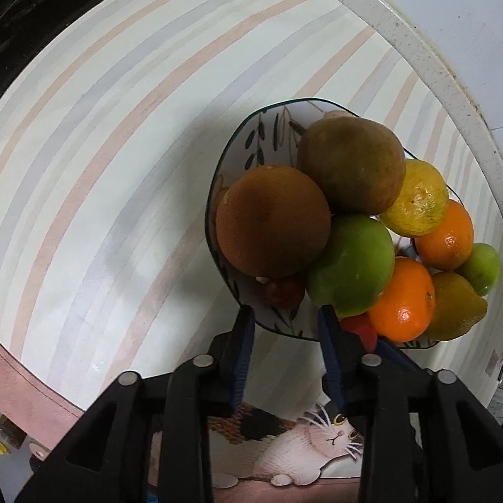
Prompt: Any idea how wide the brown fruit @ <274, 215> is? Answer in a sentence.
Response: I'd estimate 5.2 centimeters.

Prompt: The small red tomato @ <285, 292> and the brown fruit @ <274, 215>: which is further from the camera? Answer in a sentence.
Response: The small red tomato is further away.

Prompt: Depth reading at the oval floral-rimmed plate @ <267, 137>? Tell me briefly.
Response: Depth: 14.7 centimeters.

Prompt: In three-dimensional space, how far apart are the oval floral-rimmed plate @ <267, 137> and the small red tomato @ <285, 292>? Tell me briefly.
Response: Roughly 9.4 centimeters.

